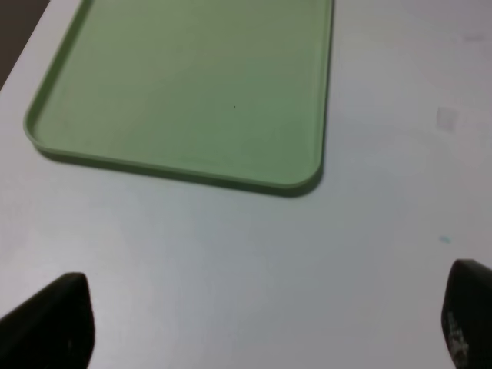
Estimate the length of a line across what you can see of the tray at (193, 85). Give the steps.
Real size ≈ 27.0 cm
Edge pixels: (44, 78), (326, 98)
Apparent size = sqrt((326 - 44)^2 + (98 - 78)^2) = 283 px
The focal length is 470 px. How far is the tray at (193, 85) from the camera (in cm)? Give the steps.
Distance from the camera = focal length * real size / apparent size = 470 * 27.0 / 283 = 44.8 cm
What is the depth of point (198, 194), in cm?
39.8
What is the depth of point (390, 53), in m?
0.504
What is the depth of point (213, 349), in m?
0.332
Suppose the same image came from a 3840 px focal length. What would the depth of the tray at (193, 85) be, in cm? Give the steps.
Distance from the camera = focal length * real size / apparent size = 3840 * 27.0 / 283 = 366.4 cm
